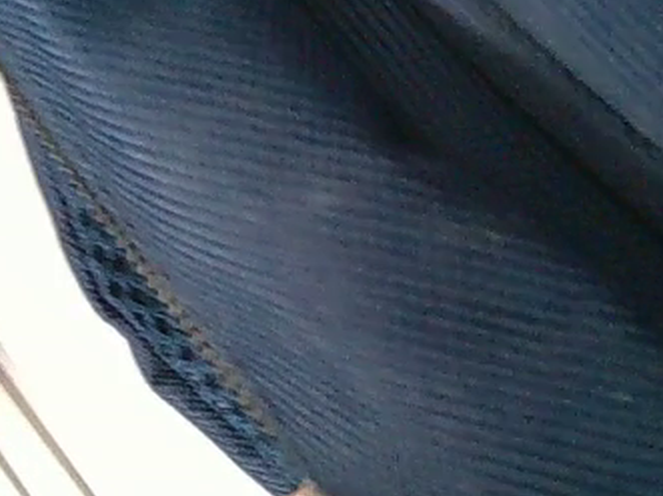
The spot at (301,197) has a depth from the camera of 2.5 inches.
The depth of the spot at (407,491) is 2.5 inches.
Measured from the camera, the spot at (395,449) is 2.4 inches away.
